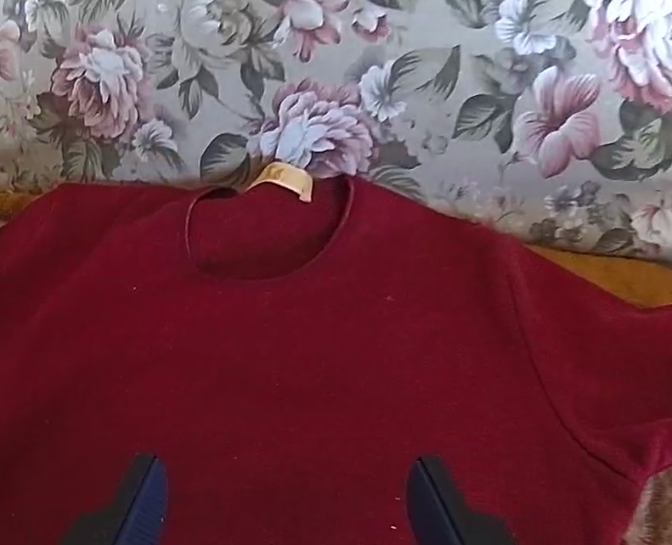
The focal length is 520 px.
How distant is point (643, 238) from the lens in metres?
0.317

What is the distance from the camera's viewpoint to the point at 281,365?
0.772 ft

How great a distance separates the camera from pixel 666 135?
28.5 centimetres

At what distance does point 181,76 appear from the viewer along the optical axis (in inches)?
12.33

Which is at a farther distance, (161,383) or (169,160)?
(169,160)

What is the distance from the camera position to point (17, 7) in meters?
0.307

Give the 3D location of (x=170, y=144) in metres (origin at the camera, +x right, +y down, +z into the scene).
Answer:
(-0.109, -0.088, 0.336)

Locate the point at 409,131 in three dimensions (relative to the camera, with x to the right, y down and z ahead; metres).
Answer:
(0.046, -0.087, 0.313)

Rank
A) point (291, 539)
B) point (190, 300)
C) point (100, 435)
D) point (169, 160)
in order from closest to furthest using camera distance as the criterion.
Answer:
point (291, 539) < point (100, 435) < point (190, 300) < point (169, 160)

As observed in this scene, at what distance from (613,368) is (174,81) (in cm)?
30.5

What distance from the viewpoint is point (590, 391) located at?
219mm

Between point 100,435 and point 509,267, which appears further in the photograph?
point 509,267

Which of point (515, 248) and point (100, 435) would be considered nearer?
point (100, 435)

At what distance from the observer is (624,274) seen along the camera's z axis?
1.018 ft

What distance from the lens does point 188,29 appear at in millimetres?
302

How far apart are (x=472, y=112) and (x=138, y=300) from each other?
0.221m

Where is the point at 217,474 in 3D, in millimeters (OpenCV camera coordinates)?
(-45, 79, 190)

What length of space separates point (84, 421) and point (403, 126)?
9.52 inches

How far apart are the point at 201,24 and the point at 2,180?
213 mm

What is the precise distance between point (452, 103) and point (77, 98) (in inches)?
9.88

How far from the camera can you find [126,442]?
0.197m

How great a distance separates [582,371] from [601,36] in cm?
20.8

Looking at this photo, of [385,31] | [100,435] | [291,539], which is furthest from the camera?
[385,31]
